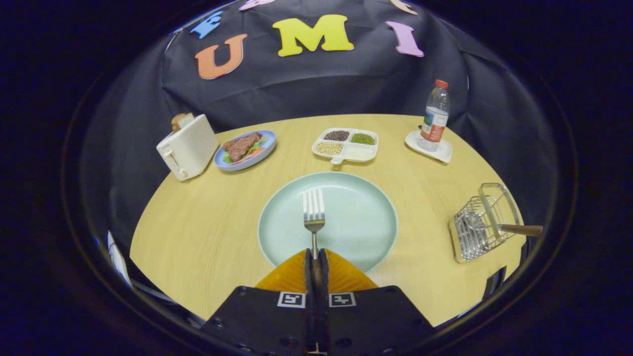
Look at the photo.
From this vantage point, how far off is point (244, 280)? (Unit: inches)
roughly 6.6 in
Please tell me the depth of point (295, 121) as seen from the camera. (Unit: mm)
roughly 602 mm
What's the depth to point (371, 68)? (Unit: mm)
roughly 535 mm
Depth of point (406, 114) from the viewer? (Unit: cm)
roughly 71.8 cm
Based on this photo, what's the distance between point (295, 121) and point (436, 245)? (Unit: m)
roughly 0.645 m
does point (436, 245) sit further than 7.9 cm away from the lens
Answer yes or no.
yes
